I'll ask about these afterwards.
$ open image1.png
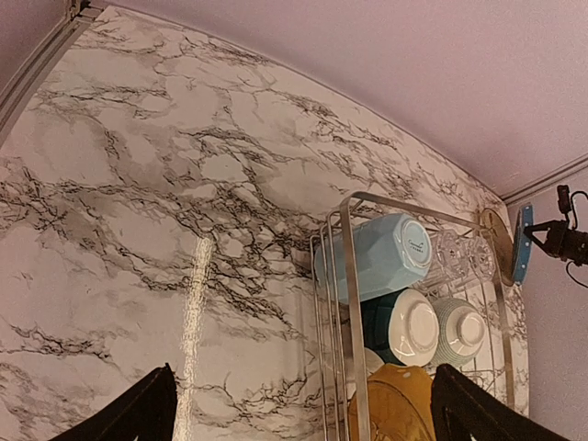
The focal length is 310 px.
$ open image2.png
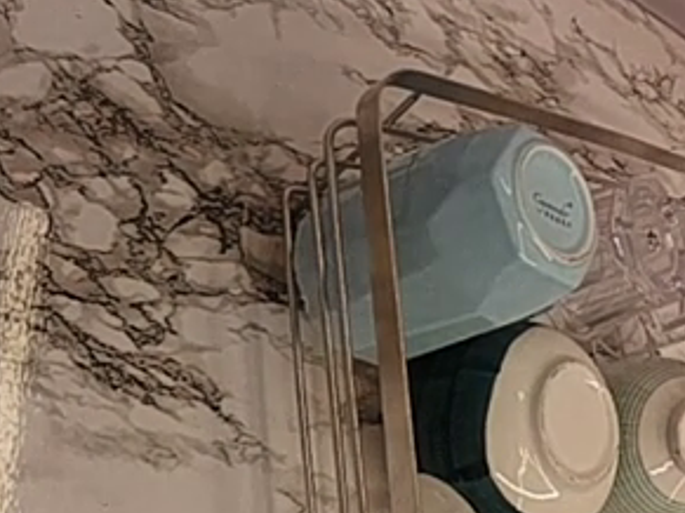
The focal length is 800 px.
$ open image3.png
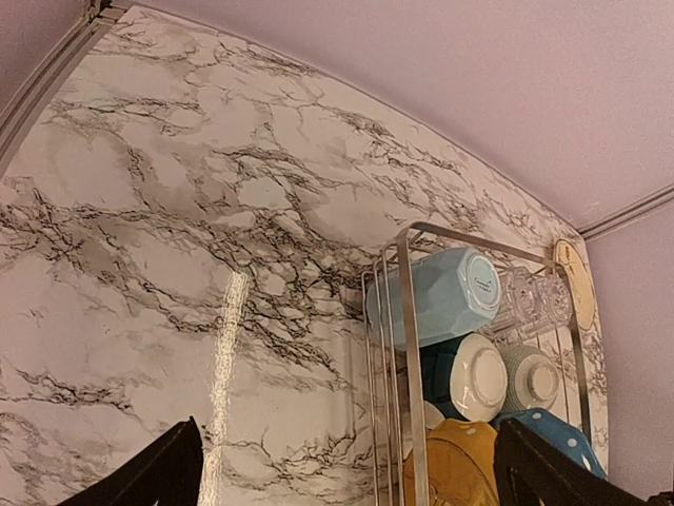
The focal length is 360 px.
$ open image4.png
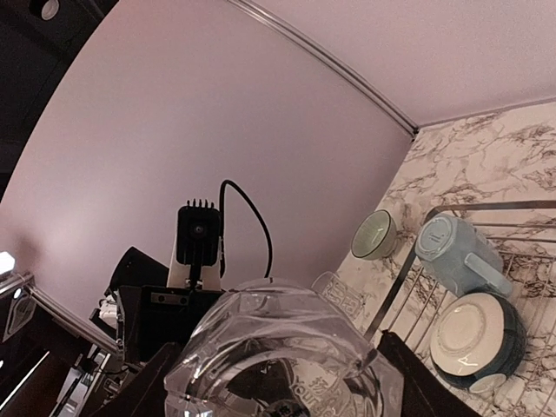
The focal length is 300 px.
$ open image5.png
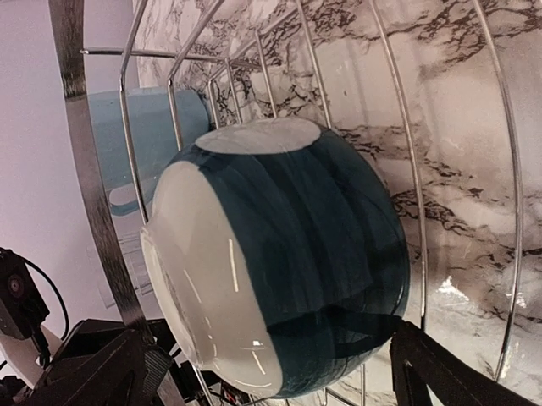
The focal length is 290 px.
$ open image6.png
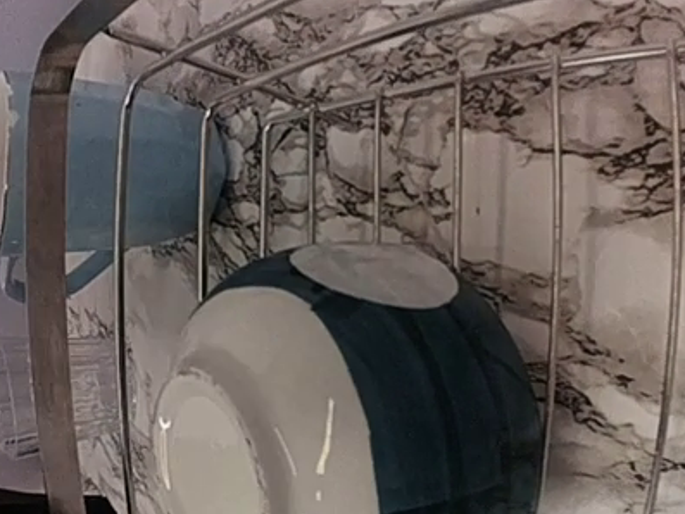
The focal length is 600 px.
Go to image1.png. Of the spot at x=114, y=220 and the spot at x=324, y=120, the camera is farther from the spot at x=324, y=120.
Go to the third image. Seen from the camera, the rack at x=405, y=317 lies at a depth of 276 millimetres.
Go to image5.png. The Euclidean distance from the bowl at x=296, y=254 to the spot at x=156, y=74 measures 375 millimetres.
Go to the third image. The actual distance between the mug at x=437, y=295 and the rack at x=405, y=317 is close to 31 millimetres.
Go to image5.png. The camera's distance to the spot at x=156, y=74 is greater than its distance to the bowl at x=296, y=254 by 286 millimetres.
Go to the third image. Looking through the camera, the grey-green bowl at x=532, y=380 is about 358 millimetres away.
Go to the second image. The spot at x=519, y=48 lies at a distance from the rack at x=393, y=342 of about 340 millimetres.
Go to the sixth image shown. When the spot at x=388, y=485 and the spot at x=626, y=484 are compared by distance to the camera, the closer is the spot at x=388, y=485.
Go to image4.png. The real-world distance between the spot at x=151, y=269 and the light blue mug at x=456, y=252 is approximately 331 millimetres.
